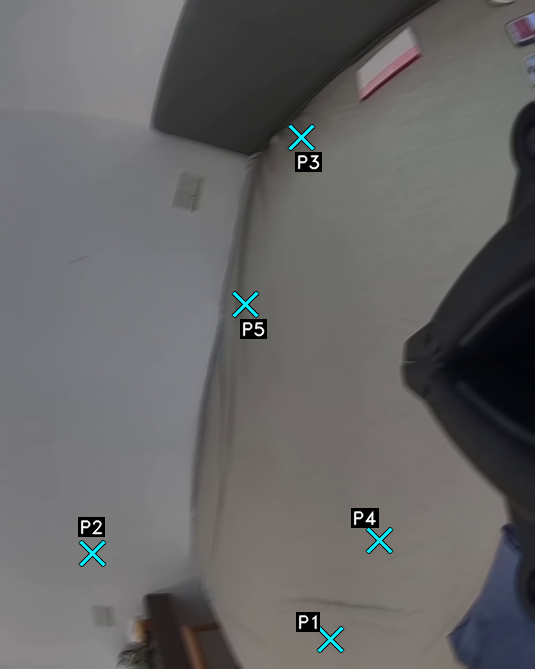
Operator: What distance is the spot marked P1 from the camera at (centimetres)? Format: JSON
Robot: {"value_cm": 44.3}
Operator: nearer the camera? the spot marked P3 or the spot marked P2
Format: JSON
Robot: {"value": "spot marked P3"}
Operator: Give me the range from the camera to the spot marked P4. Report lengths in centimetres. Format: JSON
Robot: {"value_cm": 43.1}
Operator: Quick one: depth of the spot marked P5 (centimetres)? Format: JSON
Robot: {"value_cm": 114.9}
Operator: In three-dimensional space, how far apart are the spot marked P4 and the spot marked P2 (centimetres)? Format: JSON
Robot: {"value_cm": 144.9}
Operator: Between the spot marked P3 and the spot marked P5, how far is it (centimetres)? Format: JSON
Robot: {"value_cm": 61.6}
